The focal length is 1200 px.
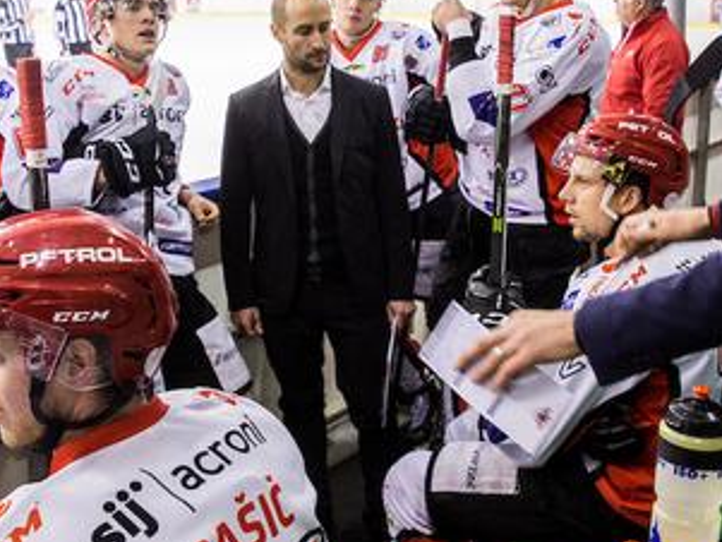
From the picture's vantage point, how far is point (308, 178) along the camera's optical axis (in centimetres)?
351

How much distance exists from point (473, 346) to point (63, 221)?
0.60 metres

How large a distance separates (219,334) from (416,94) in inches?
52.8

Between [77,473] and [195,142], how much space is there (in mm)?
7614

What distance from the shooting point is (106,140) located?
3.32 meters

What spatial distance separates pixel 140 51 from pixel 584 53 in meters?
1.41

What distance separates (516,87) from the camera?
12.8ft

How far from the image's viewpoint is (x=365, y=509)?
3.76m

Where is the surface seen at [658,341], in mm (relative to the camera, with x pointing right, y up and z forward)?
(403, -96, 1668)

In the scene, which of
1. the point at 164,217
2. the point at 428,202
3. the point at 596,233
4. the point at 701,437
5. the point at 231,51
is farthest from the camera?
the point at 231,51

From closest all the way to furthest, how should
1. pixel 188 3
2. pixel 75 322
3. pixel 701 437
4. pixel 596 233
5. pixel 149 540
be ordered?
1. pixel 149 540
2. pixel 75 322
3. pixel 701 437
4. pixel 596 233
5. pixel 188 3

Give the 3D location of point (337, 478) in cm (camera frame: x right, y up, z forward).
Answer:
(-9, -72, 417)

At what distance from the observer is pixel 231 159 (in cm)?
350

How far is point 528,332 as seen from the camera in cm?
171

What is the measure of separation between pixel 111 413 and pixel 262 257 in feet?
6.76

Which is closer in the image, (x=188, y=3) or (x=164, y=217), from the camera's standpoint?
(x=164, y=217)

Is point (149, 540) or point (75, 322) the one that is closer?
point (149, 540)

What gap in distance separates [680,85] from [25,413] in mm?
4064

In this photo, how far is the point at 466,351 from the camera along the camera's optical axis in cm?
173

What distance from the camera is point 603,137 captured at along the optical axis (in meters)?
2.74

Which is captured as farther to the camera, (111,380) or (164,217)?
(164,217)

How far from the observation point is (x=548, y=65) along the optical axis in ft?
12.8

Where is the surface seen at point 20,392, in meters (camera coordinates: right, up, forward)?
(-0.44, -0.16, 1.53)
